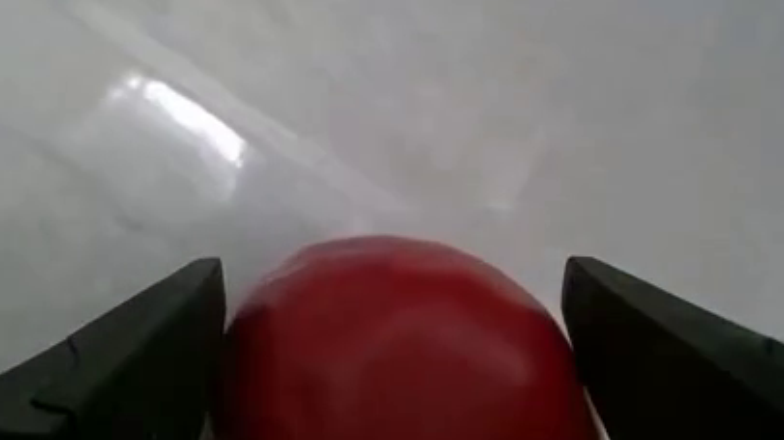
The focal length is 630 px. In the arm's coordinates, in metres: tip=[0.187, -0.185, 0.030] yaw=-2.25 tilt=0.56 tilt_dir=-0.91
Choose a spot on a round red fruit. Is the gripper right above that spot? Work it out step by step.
Round red fruit: at (398, 390)
Going straight down, the gripper lands at: (399, 290)
Offset right in the image ≈ -0.005 m
Offset up in the image ≈ -0.014 m
Image right, in the arm's axes = (cos(yaw), sin(yaw)) = (cos(-2.25), sin(-2.25)) = (-0.628, -0.778)
Image up, in the arm's axes = (-sin(yaw), cos(yaw)) = (0.778, -0.628)
Move = offset right × image right + offset up × image up = -0.005 × (-0.628, -0.778) + (-0.014) × (0.778, -0.628) = (-0.008, 0.013) m
Goal = tip + move = (0.187, -0.185) + (-0.008, 0.013) = (0.179, -0.172) m
Length of the move = √((-0.008)² + 0.013²) = 0.015 m
Lined up (within 0.02 m)? 0.015 < 0.02, so yes
